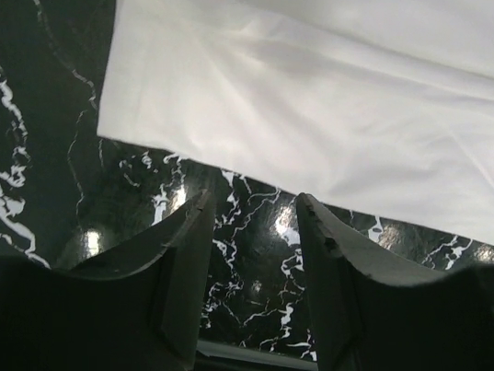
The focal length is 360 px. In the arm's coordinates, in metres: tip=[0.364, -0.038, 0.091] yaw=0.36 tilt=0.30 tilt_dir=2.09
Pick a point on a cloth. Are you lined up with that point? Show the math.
Cloth: at (365, 69)
Spot straight below the gripper: (263, 115)
Gap right in the picture ≈ 0.055 m
Gap up in the picture ≈ 0.030 m
Picture right, in the arm's axes = (cos(yaw), sin(yaw)) = (cos(0.36), sin(0.36)) = (0.936, 0.352)
Picture up, in the arm's axes = (-sin(yaw), cos(yaw)) = (-0.352, 0.936)
Move = gap right * picture right + gap up * picture up = 0.055 * (0.936, 0.352) + 0.030 * (-0.352, 0.936) = (0.041, 0.047) m
New position = tip + move = (0.364, -0.038) + (0.041, 0.047) = (0.405, 0.009) m
Length of the move = sqrt(0.041^2 + 0.047^2) = 0.062 m
Lined up (within 0.02 m)? 0.062 >= 0.02, so no
